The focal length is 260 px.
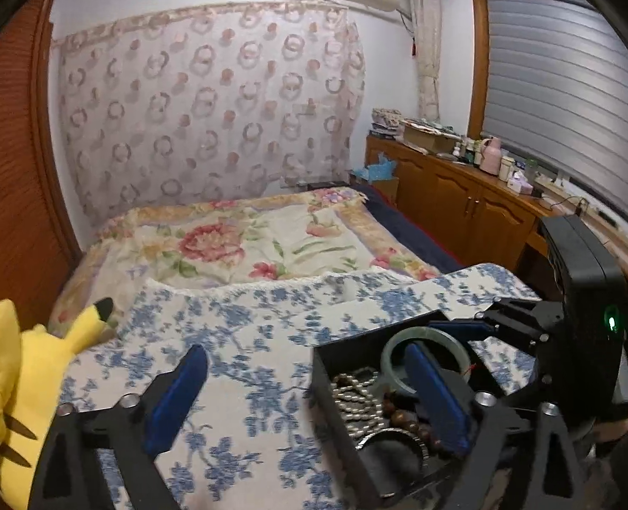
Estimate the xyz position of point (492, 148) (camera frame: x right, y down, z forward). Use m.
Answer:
(1.100, -0.680, 1.248)

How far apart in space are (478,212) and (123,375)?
157.9cm

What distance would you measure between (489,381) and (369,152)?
2184 millimetres

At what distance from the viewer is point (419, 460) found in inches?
5.82

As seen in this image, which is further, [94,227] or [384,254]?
[94,227]

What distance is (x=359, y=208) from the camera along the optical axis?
1221 mm

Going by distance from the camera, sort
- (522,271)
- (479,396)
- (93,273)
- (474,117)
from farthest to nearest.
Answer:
(474,117), (522,271), (93,273), (479,396)

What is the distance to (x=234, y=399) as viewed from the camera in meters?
0.194

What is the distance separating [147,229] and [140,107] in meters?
1.057

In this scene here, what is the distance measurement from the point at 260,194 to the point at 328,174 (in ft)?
1.874

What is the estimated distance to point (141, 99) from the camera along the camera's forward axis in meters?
1.240

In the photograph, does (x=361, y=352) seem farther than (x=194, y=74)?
No

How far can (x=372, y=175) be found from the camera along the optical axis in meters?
1.777

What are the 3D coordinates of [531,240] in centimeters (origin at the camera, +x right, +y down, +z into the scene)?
(106.9, -9.6, 95.5)

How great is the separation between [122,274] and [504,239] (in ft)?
5.556

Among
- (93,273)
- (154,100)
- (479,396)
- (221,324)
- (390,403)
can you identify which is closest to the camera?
(479,396)

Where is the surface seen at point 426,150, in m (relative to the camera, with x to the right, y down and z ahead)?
(0.750, -0.706, 1.538)

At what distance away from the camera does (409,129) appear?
1.613m

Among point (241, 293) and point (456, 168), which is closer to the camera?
point (241, 293)

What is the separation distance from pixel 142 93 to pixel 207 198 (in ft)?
3.184

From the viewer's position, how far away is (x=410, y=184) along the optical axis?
67.52 inches

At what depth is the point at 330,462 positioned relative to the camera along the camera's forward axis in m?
0.153

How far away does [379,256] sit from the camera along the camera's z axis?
89.9 cm
